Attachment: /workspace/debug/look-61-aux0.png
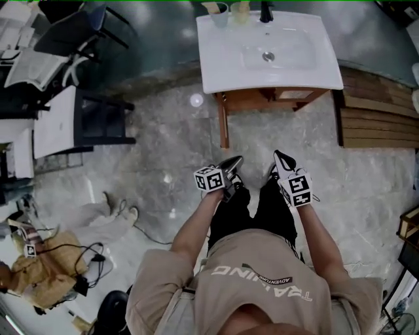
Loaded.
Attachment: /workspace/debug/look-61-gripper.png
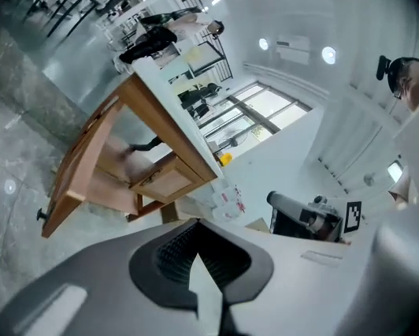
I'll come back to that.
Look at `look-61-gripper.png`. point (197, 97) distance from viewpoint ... 1.58 meters.
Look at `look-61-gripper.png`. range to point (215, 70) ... 4.69 meters.
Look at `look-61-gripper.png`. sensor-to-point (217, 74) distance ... 4.96 meters.
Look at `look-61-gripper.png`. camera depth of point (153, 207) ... 0.71 meters.
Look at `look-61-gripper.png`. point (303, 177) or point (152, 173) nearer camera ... Point (152, 173).
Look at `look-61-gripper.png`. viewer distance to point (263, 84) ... 4.84 meters.
